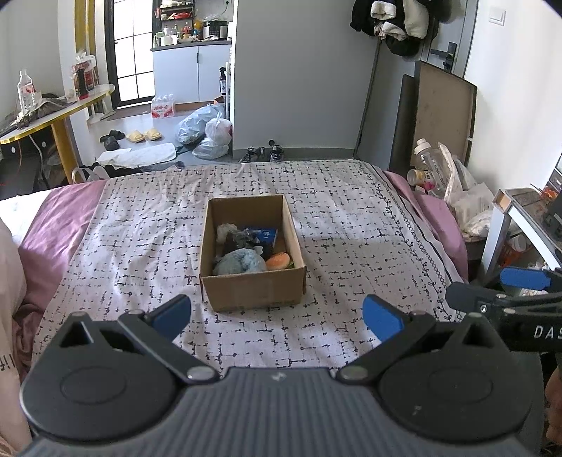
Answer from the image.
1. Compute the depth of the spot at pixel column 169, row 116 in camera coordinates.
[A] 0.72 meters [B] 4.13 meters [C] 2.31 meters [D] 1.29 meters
C
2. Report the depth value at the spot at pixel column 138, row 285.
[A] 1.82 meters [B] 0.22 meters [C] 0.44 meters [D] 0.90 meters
C
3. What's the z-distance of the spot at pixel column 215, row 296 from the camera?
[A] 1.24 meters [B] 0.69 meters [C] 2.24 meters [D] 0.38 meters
D
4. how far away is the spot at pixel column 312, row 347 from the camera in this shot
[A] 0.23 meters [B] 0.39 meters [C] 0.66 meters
B
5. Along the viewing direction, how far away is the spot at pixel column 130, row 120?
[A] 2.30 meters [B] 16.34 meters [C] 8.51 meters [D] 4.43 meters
A
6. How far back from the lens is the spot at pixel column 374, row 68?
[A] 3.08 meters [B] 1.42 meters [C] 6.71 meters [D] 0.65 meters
B
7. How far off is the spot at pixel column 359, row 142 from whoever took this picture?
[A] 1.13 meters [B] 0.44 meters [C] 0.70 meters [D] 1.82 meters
D
